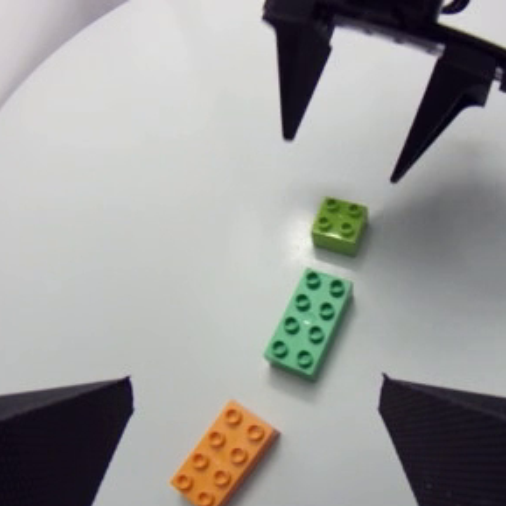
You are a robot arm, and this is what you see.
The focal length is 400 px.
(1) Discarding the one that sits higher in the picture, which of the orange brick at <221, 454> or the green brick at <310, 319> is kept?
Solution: the orange brick
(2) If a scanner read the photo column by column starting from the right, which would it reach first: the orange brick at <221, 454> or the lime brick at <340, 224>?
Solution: the lime brick
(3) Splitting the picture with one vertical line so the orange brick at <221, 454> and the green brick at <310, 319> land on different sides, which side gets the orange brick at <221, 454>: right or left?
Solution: left
